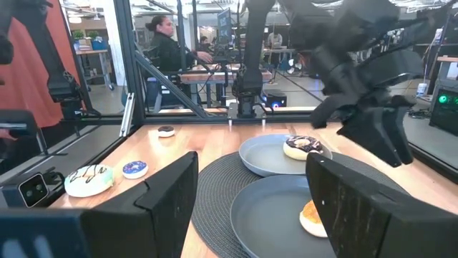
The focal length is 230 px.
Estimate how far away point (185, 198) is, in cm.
8.6
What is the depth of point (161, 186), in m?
0.071
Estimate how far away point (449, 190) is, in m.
0.392
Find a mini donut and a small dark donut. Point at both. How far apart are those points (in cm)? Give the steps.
Mini donut: pixel (299, 145), depth ≈ 50.5 cm
Small dark donut: pixel (313, 146), depth ≈ 50.1 cm
Difference in the image plane ≈ 3.0 cm
Depth difference = 50.5 − 50.1 = 0.4 cm
Total distance = √(difference in the image plane² + depth difference²) = √(3.0² + 0.4²) = 3.0 cm
